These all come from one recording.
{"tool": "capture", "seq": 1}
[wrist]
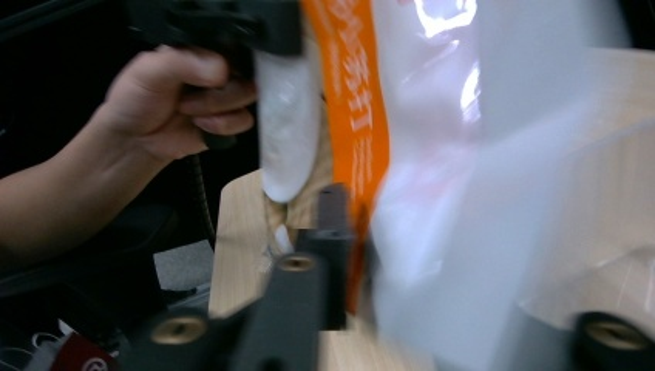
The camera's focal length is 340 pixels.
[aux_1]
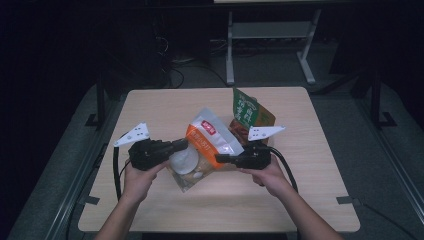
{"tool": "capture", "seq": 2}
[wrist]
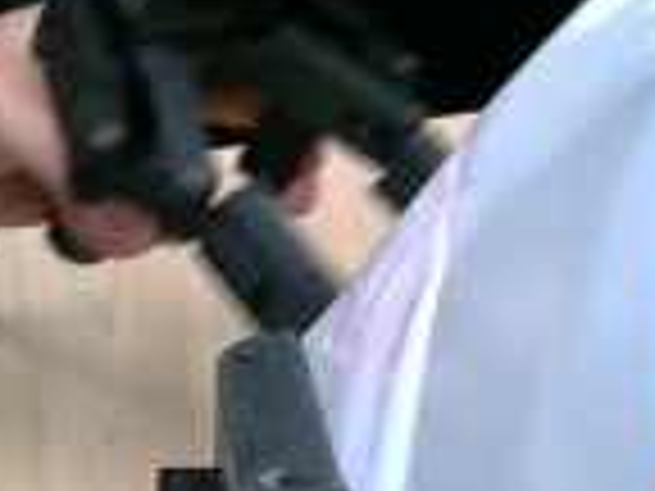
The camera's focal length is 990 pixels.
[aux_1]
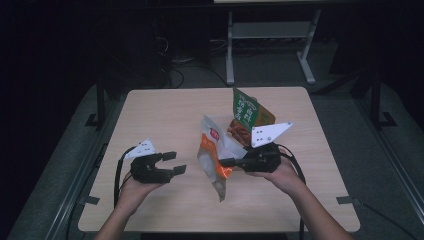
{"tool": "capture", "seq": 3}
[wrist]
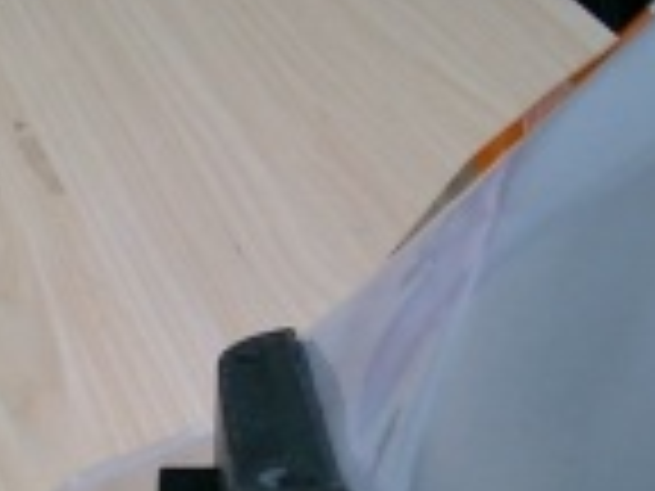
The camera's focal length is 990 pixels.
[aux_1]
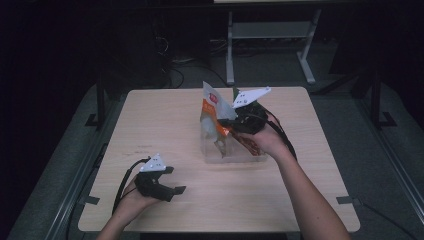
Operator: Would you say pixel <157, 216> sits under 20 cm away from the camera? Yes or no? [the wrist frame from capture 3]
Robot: no
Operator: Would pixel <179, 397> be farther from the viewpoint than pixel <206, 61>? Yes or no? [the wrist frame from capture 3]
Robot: no
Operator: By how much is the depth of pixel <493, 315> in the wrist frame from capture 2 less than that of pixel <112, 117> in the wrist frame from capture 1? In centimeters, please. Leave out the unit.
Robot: 17.2
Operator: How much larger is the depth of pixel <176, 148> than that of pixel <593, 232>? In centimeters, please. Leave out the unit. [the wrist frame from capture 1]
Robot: 4.3
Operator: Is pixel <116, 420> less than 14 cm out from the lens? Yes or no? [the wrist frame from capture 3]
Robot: no
